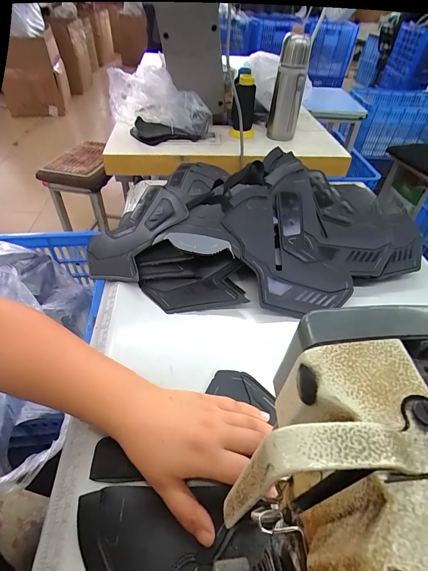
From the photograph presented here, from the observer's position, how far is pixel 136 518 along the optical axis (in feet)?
0.812

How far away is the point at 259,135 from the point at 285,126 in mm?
90

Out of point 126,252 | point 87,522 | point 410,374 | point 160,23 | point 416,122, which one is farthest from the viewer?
point 416,122

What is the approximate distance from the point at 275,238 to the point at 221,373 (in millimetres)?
205

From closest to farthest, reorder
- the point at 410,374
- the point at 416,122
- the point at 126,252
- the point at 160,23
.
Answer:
1. the point at 410,374
2. the point at 126,252
3. the point at 160,23
4. the point at 416,122

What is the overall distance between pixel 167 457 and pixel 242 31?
2.546 metres

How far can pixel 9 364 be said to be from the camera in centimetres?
29.2

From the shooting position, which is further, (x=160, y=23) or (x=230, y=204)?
(x=160, y=23)

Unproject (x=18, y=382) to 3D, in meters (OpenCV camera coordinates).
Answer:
(-0.185, 0.092, 0.291)

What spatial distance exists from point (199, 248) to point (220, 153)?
363 millimetres

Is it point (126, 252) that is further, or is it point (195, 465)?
point (126, 252)

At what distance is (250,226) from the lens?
1.393ft

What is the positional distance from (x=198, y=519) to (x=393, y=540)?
0.212m

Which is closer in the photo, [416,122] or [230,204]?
[230,204]

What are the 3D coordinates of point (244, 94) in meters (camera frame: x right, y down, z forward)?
(0.072, -0.455, 0.731)

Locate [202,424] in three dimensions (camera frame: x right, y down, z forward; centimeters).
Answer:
(-1.0, 12.0, 26.6)

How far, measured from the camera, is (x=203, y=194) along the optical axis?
0.444m

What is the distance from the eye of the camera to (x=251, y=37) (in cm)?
175.8

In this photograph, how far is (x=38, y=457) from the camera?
1.166ft

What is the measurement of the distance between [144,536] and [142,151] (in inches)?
25.49

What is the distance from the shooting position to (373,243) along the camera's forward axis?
0.449m

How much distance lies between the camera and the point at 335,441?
0.244ft

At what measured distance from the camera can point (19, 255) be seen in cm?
66.4
